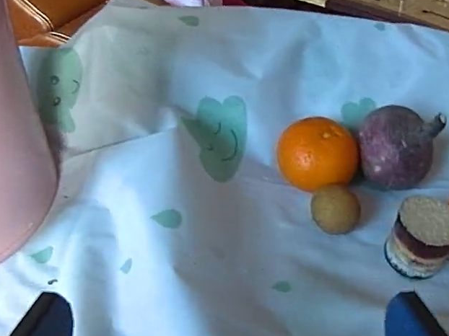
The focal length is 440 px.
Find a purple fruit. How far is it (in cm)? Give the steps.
Pixel: (394, 139)
Edges: (388, 188), (406, 107)
Size in the image = √((406 - 388)² + (188 - 107)²) = 83 px
True size ≈ 4.8 cm
Depth = focal length × true size / size in the image = 440 × 4.8 / 83 = 25.4 cm
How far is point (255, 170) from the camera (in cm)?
26.5
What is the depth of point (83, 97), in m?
0.265
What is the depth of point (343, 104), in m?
0.284
